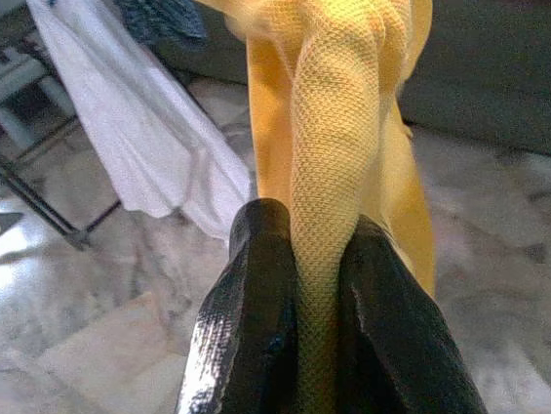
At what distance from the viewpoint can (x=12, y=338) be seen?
1.073 metres

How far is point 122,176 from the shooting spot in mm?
766

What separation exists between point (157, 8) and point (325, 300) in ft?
2.530

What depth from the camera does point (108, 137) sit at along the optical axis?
69.6 centimetres

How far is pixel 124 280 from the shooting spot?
108.2 cm

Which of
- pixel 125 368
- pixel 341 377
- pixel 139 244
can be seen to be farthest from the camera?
pixel 139 244

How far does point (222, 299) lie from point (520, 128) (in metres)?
1.009

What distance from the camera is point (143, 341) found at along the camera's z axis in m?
0.939

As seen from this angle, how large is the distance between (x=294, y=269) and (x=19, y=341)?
1.256 m

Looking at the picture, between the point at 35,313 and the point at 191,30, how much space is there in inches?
34.63

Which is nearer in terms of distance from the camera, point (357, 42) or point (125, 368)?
point (357, 42)

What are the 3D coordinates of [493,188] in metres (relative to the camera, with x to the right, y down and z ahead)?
(0.521, -0.043, 0.931)

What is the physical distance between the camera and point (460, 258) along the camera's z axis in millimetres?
871

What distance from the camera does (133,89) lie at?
69.9 cm

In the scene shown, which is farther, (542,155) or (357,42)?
(542,155)

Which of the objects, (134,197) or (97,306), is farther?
(97,306)

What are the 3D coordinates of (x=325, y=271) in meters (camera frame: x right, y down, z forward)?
(0.008, 0.011, 0.068)

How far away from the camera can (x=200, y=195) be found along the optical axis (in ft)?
3.009

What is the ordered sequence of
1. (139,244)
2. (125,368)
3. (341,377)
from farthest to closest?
(139,244), (125,368), (341,377)

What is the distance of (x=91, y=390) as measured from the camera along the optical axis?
0.901 metres

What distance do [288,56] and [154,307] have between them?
100.4 cm

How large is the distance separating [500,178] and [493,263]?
222mm

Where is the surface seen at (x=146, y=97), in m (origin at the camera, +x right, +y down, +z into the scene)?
(-0.245, -0.209, 0.749)
